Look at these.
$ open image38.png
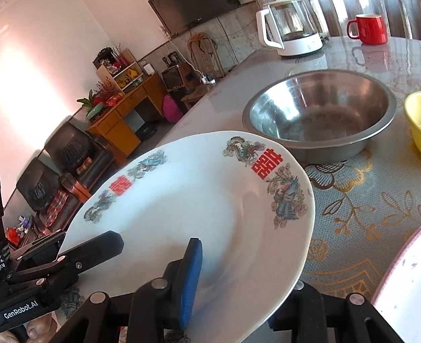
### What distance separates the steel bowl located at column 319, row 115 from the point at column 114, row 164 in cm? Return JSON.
{"value_cm": 270.4}

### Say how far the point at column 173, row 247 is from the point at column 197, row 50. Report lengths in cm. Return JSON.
{"value_cm": 235.7}

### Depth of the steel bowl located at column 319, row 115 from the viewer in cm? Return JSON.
{"value_cm": 23.1}

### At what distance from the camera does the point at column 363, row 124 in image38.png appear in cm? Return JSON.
{"value_cm": 18.3}

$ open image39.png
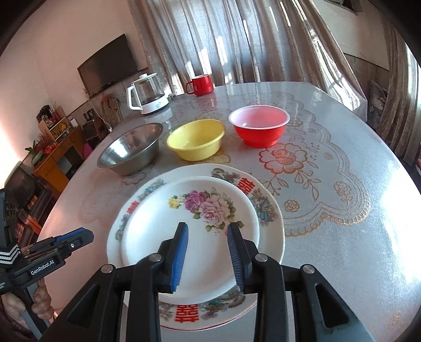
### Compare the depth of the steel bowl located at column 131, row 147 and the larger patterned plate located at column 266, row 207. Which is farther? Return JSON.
{"value": "steel bowl"}

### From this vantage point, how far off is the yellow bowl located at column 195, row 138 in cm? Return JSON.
{"value_cm": 34.4}

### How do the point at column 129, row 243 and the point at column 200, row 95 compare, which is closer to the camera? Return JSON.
{"value": "point at column 129, row 243"}

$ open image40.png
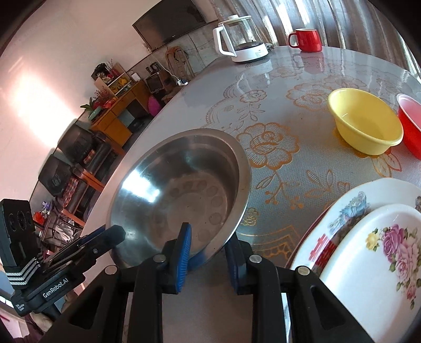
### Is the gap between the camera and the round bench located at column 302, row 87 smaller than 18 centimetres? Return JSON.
{"value": false}

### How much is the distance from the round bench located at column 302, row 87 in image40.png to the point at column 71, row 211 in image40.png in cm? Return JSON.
{"value_cm": 272.0}

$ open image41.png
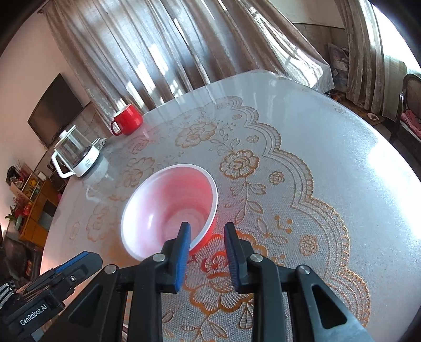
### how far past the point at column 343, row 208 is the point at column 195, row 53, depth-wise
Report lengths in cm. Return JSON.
{"value_cm": 101.0}

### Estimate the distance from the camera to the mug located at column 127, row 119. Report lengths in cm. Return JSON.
{"value_cm": 46.7}

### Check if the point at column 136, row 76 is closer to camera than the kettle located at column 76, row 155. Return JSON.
{"value": false}

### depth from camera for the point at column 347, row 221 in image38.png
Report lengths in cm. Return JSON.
{"value_cm": 14.1}

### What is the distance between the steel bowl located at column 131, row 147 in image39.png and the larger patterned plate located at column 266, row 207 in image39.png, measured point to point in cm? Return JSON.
{"value_cm": 34.8}

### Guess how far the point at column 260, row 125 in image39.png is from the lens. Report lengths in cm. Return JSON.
{"value_cm": 32.1}

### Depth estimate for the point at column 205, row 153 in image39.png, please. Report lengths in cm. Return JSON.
{"value_cm": 28.1}

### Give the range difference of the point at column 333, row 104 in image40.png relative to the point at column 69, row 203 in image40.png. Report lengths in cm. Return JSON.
{"value_cm": -156.7}

